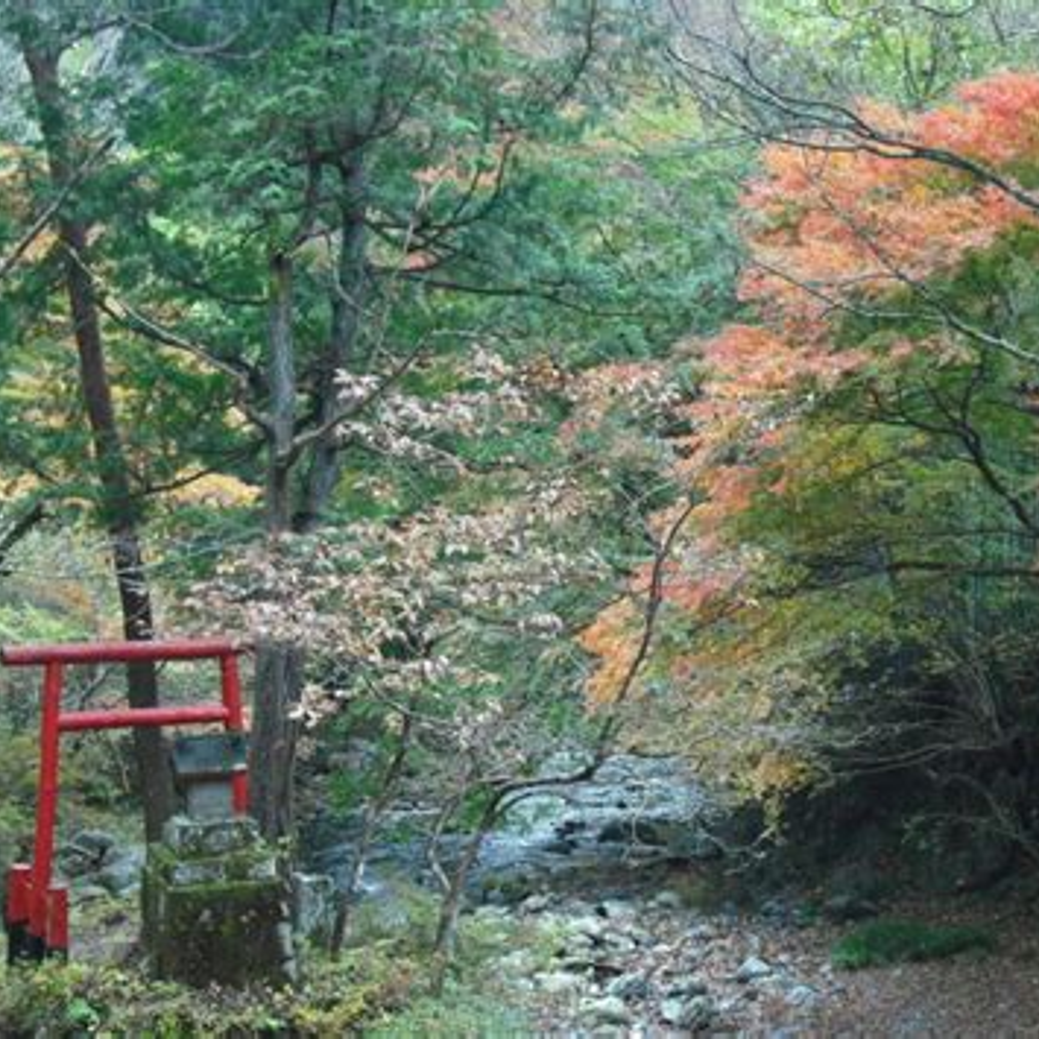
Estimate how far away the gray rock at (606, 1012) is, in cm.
1039.8
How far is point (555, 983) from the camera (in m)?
10.969
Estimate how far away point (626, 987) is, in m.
11.000
